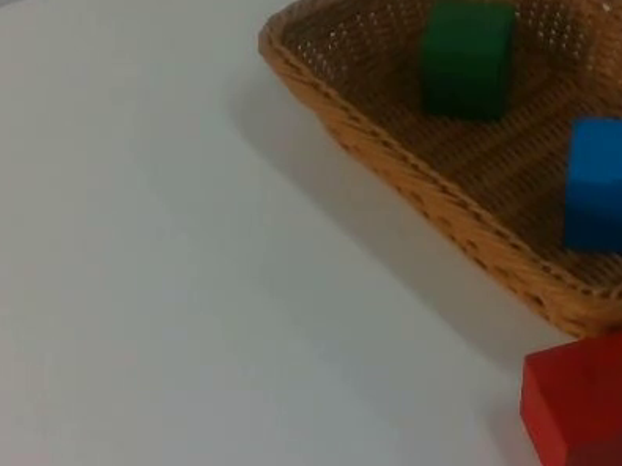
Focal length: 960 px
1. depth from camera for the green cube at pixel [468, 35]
0.549 m
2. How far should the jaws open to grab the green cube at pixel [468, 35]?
0.051 m
